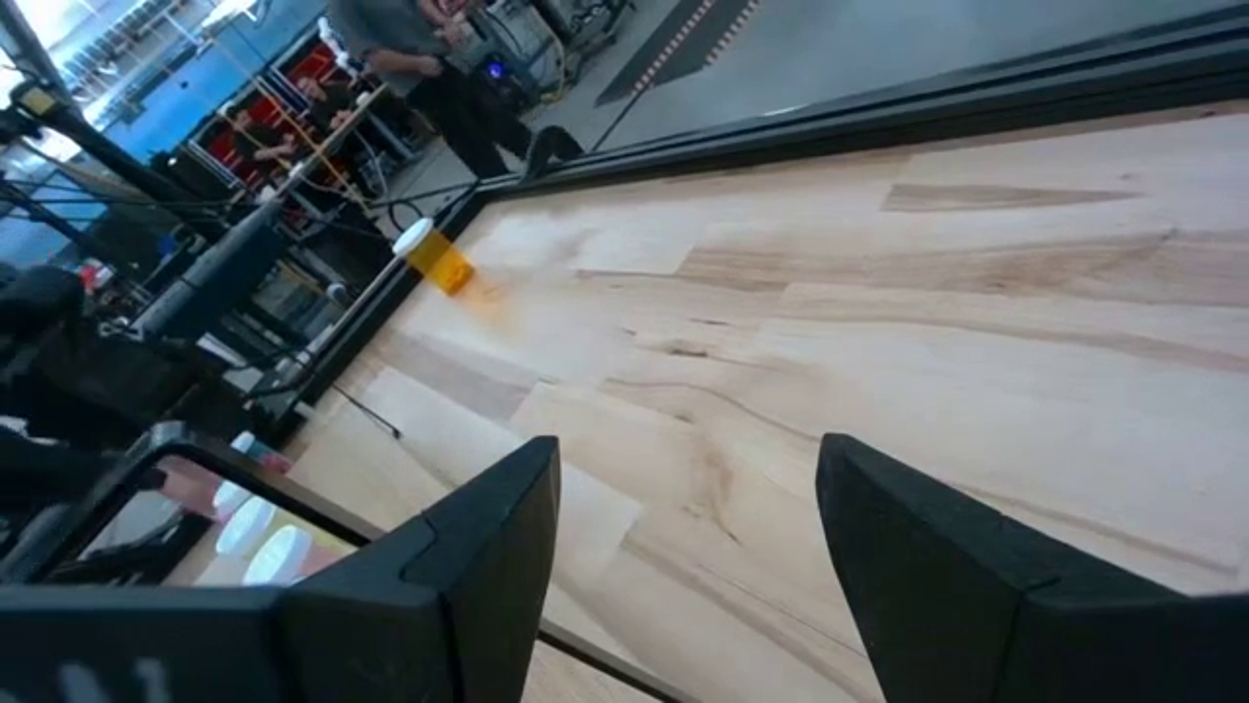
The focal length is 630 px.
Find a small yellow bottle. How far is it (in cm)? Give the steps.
Pixel: (426, 250)
Edge pixels: (407, 230), (462, 286)
Size in pixels = sqrt((462 - 407)**2 + (286 - 230)**2) = 78 px
Real size ~ 7.3 cm
Distance = focal length * real size / size in pixels = 630 * 7.3 / 78 = 59.0 cm
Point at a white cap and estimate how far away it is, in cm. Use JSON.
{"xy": [276, 565], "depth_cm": 25.8}
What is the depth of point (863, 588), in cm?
8.8
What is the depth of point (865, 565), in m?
0.087
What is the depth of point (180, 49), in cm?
358.1
